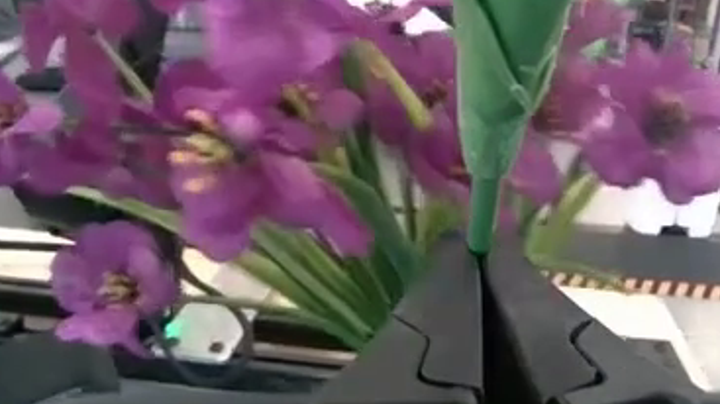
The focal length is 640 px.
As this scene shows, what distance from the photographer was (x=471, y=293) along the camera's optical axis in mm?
81

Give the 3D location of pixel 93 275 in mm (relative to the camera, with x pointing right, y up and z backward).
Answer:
(-60, -16, -151)

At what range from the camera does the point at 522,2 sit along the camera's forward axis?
0.263 ft

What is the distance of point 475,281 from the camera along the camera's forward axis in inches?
3.34

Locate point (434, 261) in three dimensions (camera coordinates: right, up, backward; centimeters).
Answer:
(1.1, -0.9, -9.3)

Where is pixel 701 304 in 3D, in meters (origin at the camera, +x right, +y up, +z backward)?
(1.256, -0.381, -2.245)

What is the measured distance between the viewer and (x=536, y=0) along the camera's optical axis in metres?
0.08

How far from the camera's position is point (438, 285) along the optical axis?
0.08m

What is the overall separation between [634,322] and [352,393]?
0.47m

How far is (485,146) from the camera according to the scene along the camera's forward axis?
0.09 metres

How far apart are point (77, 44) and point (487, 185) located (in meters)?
0.11

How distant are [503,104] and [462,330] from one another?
0.03 metres

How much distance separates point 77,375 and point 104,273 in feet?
0.39

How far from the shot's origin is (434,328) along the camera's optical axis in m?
0.07

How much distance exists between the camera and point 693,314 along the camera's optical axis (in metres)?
2.18

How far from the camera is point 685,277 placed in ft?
7.83
